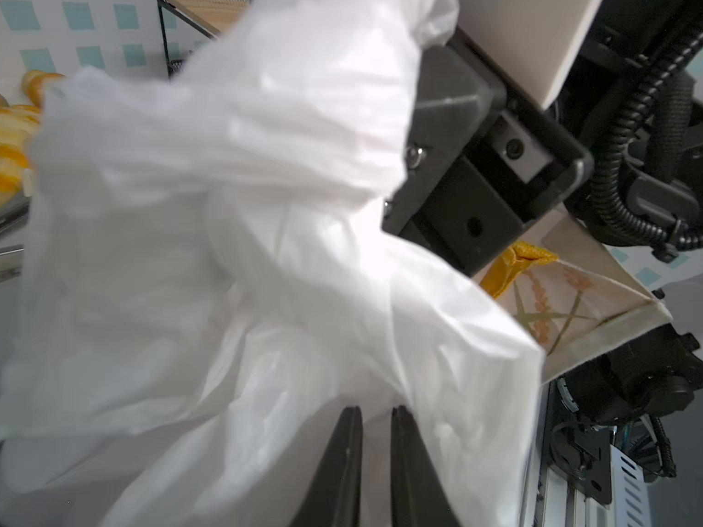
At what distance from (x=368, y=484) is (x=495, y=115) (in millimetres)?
100

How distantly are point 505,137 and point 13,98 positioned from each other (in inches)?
23.77

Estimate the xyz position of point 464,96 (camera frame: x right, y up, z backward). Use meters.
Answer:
(0.025, 0.034, -0.063)

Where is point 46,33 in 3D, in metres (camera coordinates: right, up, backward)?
(-0.396, 0.280, -0.423)

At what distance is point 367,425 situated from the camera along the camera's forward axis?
9.0 cm

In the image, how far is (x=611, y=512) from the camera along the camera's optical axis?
0.963 feet

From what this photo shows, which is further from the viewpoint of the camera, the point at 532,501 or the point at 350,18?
the point at 532,501

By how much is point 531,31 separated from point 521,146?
1.06 inches

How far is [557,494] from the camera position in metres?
0.296

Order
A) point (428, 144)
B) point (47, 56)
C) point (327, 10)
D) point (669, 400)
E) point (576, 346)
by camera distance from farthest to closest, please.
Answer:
point (47, 56)
point (669, 400)
point (576, 346)
point (428, 144)
point (327, 10)

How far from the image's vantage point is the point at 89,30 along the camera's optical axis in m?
0.454

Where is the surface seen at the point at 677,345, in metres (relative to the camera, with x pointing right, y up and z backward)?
(0.281, -0.066, -0.245)

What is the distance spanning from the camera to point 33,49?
0.424 m

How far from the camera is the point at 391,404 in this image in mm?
89

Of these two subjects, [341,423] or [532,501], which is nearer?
[341,423]

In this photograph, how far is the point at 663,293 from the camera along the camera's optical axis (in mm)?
262

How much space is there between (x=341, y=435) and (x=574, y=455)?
36.1 centimetres

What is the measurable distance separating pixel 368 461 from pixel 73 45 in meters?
0.631

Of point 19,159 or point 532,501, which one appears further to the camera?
point 19,159

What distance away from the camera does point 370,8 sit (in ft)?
0.172

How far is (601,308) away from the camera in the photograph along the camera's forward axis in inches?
7.00

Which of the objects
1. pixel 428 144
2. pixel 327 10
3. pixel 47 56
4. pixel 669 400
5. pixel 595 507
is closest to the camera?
pixel 327 10

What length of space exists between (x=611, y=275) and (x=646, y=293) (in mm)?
18
